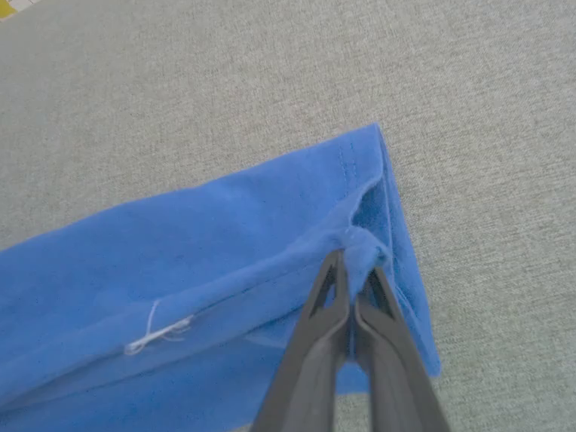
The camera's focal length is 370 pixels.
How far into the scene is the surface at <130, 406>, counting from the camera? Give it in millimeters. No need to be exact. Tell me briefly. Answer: Approximately 166 mm.
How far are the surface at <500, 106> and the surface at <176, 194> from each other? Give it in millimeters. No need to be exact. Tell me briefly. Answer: Estimated: 155 mm.
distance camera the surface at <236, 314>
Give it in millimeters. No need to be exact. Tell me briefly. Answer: About 151 mm.
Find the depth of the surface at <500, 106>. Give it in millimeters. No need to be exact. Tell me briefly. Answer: Estimated at 155 mm.
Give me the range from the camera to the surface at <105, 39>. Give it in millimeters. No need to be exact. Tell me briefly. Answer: Roughly 278 mm.
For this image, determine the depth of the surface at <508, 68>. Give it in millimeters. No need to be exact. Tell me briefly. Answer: Roughly 160 mm.
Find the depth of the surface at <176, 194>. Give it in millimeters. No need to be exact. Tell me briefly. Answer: The camera is 186 mm from the surface at <176, 194>.
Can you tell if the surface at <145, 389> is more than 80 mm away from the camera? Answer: yes
